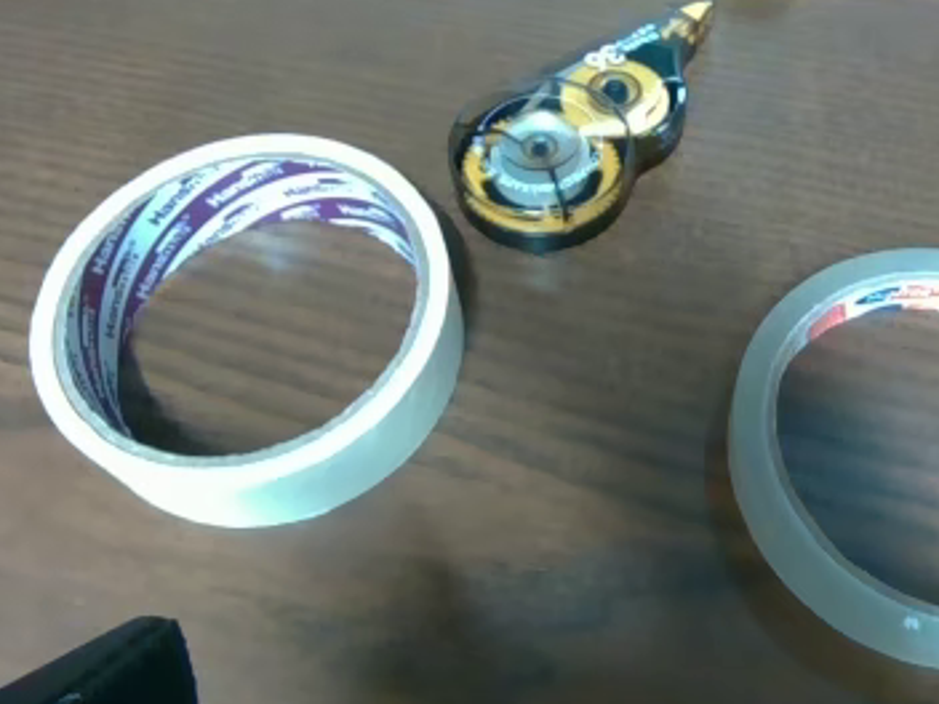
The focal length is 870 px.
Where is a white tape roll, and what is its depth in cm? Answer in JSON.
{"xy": [270, 177], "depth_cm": 21.3}
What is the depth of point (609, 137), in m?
0.223
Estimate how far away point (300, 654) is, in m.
0.173
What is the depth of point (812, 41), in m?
0.254
